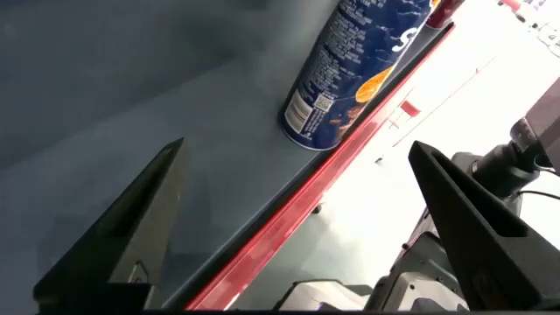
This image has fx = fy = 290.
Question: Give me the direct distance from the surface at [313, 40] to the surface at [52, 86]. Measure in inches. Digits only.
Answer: 10.5

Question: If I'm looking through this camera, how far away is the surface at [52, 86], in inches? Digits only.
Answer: 8.7

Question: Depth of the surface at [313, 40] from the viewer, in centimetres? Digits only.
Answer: 34.8

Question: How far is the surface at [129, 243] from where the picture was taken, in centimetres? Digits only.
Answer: 7.4

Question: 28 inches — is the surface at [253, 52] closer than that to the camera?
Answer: yes

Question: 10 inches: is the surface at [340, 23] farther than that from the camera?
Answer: no

